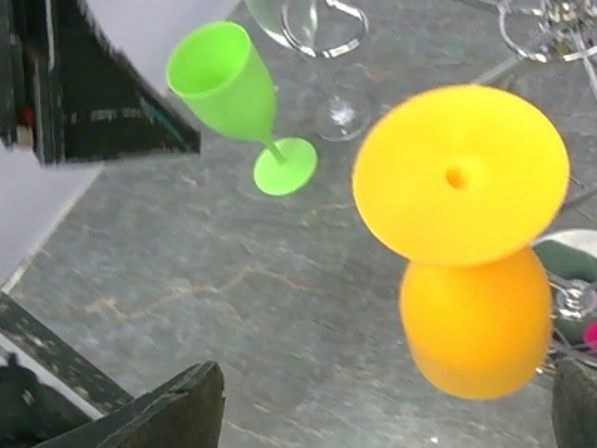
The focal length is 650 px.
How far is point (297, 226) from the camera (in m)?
0.670
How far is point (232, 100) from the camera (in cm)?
55.9
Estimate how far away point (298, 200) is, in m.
0.684
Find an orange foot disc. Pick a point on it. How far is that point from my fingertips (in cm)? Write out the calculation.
Where the fingertips would meet: at (386, 375), depth: about 14.9 cm
Orange foot disc: at (462, 164), depth: about 23.1 cm
Forward = object depth - fingertip depth = 23.1 - 14.9 = 8.2 cm
Right of the fingertips: about 2.7 cm
Down from the fingertips: about -6.6 cm
Distance = sqrt(forward^2 + right^2 + down^2) = sqrt(8.2^2 + 2.7^2 + (-6.6)^2) = 10.9 cm
